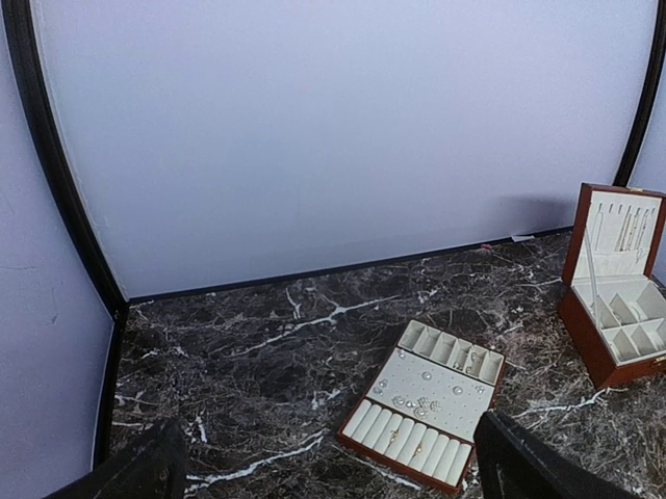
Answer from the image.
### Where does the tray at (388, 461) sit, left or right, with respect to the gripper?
right

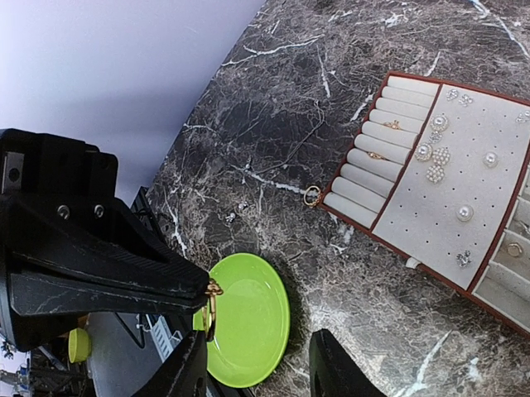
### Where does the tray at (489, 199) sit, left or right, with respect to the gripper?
right

